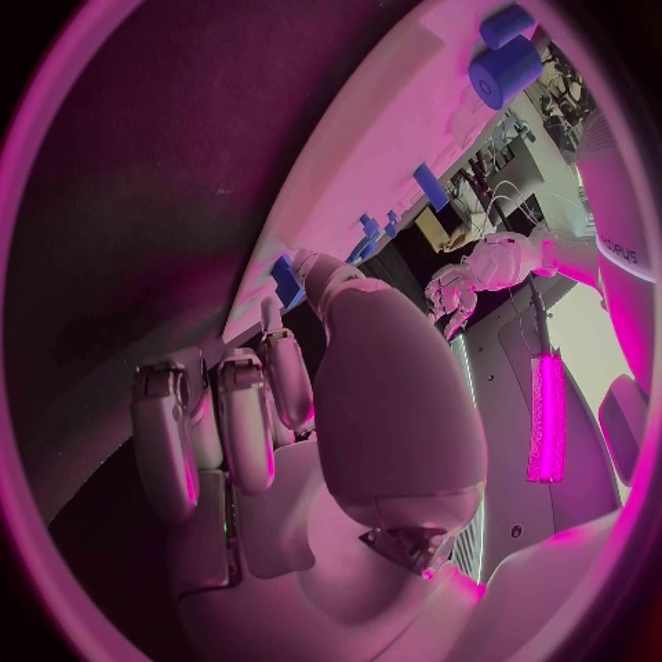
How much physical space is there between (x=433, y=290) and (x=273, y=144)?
471 mm

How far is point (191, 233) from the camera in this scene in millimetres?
64

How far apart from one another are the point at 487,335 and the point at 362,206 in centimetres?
284.3

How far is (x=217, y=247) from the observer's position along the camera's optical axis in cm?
8.3

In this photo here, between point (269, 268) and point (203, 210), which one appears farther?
point (269, 268)

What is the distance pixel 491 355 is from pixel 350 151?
2.61m

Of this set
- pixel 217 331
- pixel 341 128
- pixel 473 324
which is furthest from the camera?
pixel 473 324

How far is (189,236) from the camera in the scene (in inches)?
2.52

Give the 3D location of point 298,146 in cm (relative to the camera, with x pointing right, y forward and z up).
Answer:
(-1.3, 7.1, 6.9)

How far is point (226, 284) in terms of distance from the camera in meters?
0.12

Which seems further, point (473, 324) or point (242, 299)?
point (473, 324)

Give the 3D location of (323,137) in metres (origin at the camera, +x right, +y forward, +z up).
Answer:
(-0.001, 0.064, 0.067)

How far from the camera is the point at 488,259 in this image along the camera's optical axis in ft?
1.02

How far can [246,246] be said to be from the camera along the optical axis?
0.333 ft

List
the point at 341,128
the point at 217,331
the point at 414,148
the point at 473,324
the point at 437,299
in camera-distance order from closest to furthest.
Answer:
the point at 341,128
the point at 414,148
the point at 217,331
the point at 437,299
the point at 473,324

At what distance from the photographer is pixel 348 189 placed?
91 mm

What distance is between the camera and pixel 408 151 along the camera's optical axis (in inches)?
3.80

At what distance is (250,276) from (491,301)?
3168 millimetres

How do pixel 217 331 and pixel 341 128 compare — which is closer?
pixel 341 128

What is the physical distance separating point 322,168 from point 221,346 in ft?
0.60

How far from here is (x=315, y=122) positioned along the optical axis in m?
0.06

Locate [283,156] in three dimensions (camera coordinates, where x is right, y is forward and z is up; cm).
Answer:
(-1.9, 7.0, 6.4)

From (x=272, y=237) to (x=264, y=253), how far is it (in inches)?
0.42
